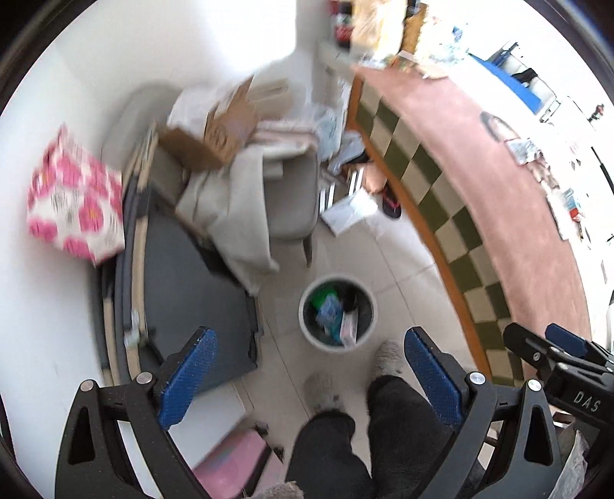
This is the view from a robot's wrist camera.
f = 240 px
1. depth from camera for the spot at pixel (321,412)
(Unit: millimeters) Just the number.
749
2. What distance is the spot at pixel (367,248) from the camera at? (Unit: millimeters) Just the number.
1039
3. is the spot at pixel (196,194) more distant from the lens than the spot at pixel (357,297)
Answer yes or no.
no
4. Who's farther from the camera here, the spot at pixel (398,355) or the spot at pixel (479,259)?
spot at pixel (398,355)
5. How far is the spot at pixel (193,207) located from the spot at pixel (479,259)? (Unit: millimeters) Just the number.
651
